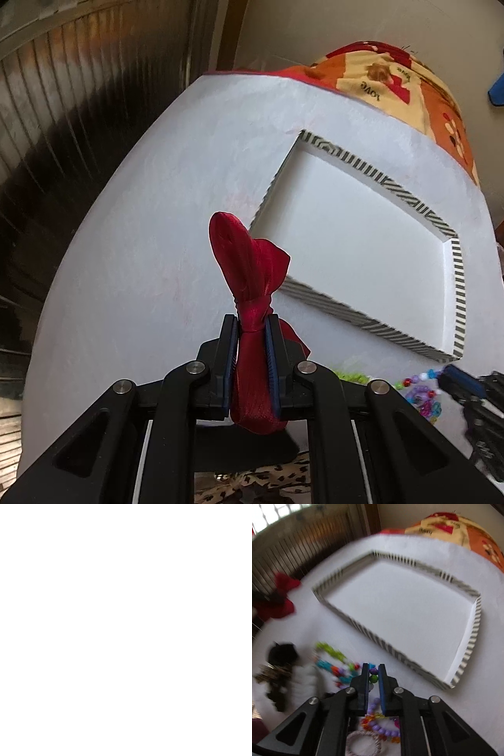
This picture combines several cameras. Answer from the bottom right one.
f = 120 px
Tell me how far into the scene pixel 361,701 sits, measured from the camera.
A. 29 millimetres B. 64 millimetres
B.
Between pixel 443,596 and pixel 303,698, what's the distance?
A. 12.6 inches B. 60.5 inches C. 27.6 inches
A.
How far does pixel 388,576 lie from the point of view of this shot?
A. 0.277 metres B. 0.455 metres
A.
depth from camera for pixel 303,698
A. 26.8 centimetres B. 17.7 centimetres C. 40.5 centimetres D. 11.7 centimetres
D.
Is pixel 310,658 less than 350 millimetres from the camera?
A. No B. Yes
B.
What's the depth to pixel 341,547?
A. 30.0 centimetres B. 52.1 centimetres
B.
